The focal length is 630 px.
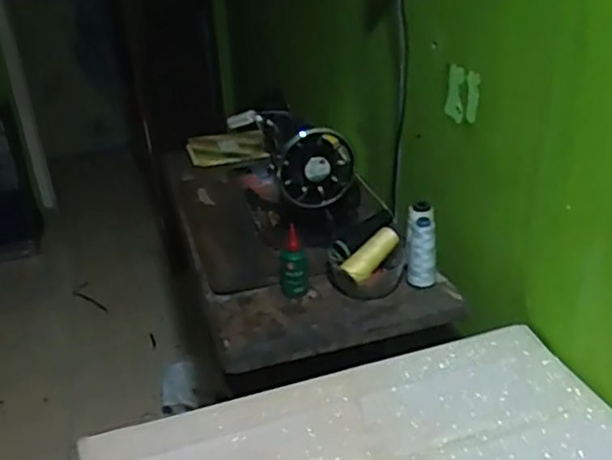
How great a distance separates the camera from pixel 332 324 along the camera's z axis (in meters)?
0.93

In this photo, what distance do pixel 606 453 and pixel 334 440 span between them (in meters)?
0.30

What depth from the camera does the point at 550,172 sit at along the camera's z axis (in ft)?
2.56

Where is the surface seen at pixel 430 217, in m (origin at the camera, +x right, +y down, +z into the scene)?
(0.192, -0.019, 0.972)

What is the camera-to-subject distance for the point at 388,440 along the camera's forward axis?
72.6cm

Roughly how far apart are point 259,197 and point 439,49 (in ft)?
1.45

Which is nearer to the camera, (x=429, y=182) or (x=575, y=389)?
(x=575, y=389)

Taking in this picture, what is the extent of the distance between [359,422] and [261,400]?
126 millimetres

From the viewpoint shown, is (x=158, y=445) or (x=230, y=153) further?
(x=230, y=153)

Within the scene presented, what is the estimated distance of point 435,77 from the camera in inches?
39.45

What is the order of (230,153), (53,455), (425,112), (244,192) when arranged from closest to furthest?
1. (425,112)
2. (244,192)
3. (230,153)
4. (53,455)

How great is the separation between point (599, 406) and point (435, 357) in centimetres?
20.3

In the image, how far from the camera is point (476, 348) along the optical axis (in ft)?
2.77

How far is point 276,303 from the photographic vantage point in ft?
3.33

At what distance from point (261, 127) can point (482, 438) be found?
727 mm

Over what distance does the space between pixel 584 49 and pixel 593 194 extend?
162mm

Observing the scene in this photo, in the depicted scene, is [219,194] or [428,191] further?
[219,194]

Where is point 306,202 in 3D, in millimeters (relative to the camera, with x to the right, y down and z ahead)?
(1, -45, 1043)

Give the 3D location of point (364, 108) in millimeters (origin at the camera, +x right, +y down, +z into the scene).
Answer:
(119, -247, 1278)

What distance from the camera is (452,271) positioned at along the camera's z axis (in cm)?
106.1

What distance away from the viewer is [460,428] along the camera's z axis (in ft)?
2.39

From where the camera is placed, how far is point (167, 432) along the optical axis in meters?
0.75

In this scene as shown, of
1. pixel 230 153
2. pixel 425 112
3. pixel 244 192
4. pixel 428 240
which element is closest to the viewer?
pixel 428 240
